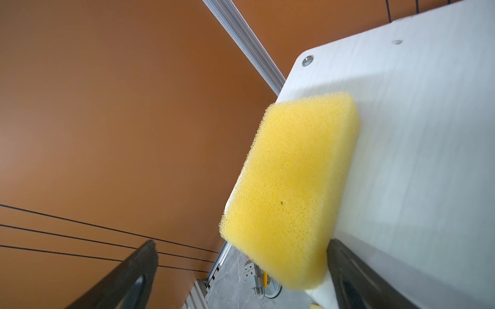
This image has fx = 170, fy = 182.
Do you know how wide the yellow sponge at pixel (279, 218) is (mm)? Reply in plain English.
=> The width of the yellow sponge at pixel (279, 218) is 70 mm.
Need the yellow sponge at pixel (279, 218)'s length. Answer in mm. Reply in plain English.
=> End to end, the yellow sponge at pixel (279, 218) spans about 110 mm.
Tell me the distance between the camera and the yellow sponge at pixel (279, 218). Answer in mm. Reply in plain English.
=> The camera sees the yellow sponge at pixel (279, 218) at a depth of 103 mm.
